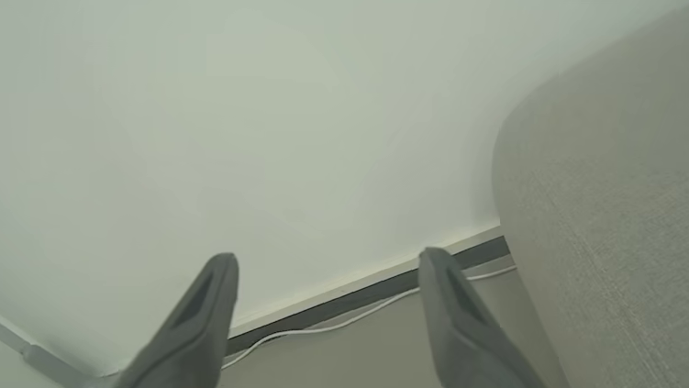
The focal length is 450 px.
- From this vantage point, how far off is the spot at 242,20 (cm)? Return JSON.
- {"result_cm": 57.8}
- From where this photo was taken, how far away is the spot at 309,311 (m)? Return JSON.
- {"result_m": 0.879}
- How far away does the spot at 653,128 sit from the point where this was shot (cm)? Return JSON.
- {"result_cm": 32.3}
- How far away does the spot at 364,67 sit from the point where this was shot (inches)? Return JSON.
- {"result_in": 24.2}
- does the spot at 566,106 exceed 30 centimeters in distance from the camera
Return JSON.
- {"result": true}
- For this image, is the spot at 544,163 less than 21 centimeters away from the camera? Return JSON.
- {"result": false}
